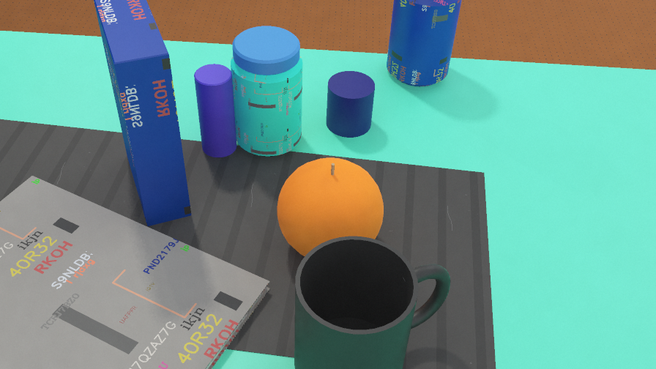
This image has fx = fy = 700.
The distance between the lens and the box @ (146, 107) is 19.8 inches.
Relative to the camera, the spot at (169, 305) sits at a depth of 20.2 inches.
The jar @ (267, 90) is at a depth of 23.3 inches.
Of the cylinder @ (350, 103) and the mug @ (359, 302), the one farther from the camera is the cylinder.
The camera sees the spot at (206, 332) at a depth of 19.6 inches.
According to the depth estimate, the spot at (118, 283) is 20.7 inches from the camera.
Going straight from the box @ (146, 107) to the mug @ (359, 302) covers 8.2 inches.
